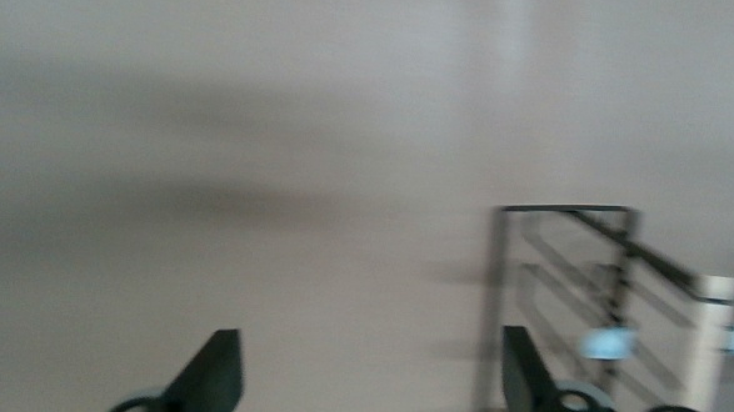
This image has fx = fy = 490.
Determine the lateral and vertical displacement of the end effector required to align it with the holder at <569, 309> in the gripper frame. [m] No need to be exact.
Right 0.17 m and down 0.11 m
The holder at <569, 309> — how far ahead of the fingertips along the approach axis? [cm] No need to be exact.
Roughly 30 cm
